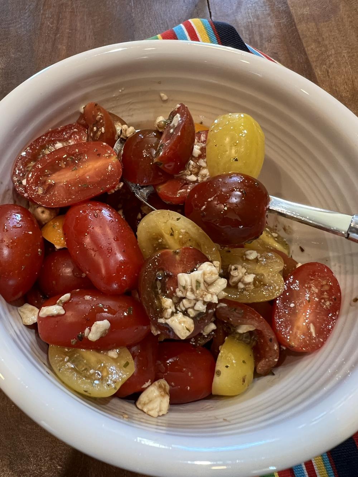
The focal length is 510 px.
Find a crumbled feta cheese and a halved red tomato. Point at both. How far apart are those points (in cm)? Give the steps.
Crumbled feta cheese: pixel (154, 399), depth ≈ 16.3 cm
Halved red tomato: pixel (91, 313), depth ≈ 15.8 cm
Gap in the image plane ≈ 3.5 cm
Depth gap = 16.3 − 15.8 = 0.5 cm
Straight-line distance = √(gap in the image plane² + depth gap²) = √(3.5² + 0.5²) = 3.5 cm
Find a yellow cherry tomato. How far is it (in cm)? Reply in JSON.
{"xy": [91, 369], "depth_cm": 15.8}
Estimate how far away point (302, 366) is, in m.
0.172
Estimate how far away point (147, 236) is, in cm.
17.5
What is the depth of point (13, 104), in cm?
17.6
